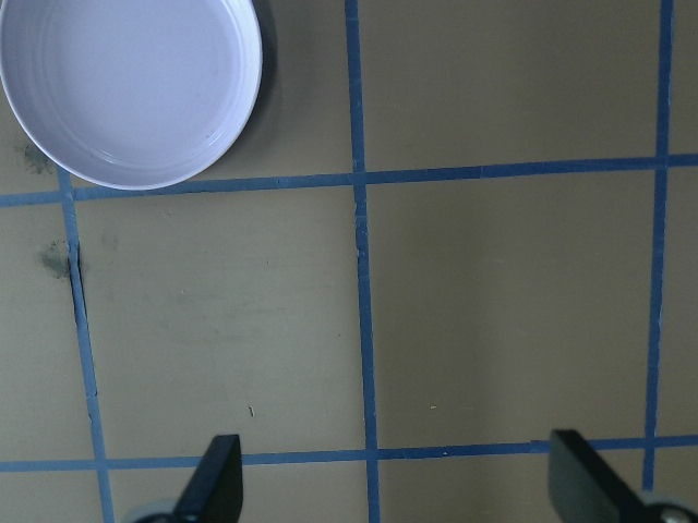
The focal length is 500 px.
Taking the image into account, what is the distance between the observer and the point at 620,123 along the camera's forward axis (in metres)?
0.40

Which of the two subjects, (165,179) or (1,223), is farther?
(1,223)

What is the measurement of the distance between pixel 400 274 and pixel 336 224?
67 millimetres

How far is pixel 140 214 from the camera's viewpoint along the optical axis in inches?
16.29

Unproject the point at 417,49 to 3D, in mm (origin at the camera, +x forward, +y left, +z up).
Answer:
(391, -48, 162)

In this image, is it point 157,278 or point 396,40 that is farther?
point 157,278

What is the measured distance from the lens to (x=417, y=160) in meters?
0.40

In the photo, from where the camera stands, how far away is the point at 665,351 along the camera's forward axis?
421mm

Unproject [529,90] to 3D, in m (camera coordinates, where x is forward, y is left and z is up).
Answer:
(0.394, -0.136, 0.131)

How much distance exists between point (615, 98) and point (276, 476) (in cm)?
42.2

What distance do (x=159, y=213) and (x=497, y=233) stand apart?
0.28 metres

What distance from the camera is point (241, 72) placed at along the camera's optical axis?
0.39m

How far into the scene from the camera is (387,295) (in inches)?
16.51

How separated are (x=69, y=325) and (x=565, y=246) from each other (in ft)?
1.38

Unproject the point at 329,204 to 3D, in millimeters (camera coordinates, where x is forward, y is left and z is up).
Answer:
(410, 20, 44)

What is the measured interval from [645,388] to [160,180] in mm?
431

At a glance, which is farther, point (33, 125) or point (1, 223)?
point (1, 223)

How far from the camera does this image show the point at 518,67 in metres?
0.39

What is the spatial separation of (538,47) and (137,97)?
315 mm

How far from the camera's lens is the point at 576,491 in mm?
127

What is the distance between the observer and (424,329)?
16.64 inches
